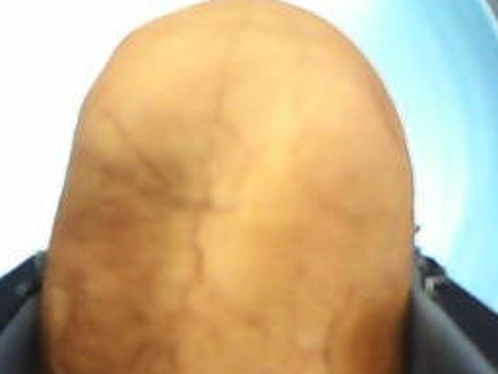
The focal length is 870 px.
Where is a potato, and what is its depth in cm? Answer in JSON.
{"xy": [223, 297], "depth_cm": 10.1}
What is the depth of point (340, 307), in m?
0.105
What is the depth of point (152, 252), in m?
0.104
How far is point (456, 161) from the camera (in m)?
0.271
